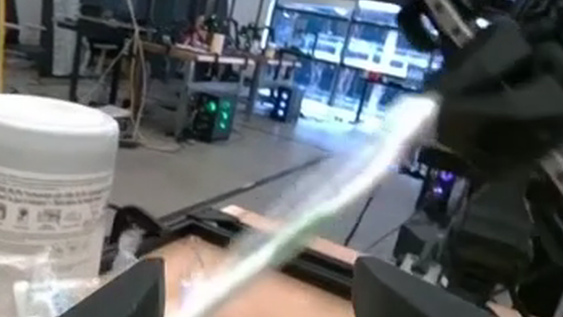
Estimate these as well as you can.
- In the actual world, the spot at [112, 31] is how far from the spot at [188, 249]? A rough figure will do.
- about 4434 mm
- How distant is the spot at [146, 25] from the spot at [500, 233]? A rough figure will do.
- about 4678 mm
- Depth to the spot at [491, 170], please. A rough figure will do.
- about 297 mm
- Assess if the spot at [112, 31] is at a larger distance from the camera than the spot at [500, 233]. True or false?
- true
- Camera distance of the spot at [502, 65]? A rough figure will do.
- about 284 mm
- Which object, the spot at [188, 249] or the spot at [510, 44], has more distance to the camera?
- the spot at [188, 249]
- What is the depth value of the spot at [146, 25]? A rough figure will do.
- about 4834 mm
